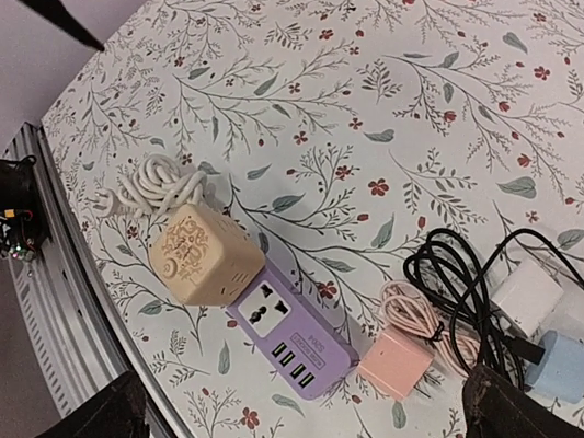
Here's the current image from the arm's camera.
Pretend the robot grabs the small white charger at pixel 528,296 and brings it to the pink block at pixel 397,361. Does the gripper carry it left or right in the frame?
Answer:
Left.
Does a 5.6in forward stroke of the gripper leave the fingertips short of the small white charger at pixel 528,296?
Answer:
No.
